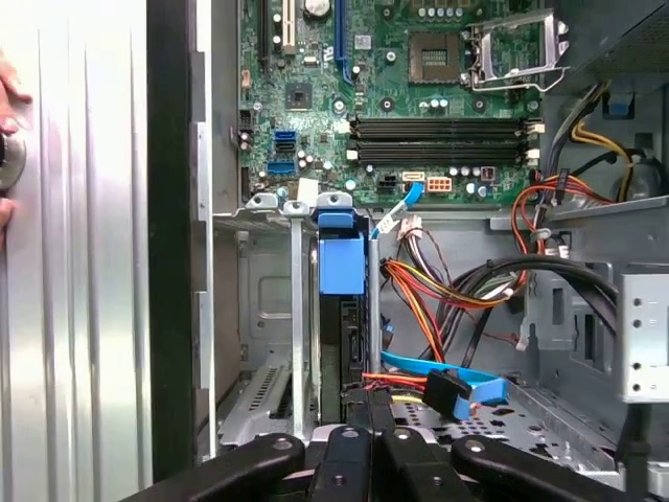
distant one of the surface at [325, 442], the surface at [84, 381] = surface at [84, 381]
depth at the surface at [144, 470] (m) = 0.36
range the blue carrier at [342, 256] to the surface at [489, 379] (m) = 0.09
lens-to-blue carrier at [342, 256] distance (m) = 0.20
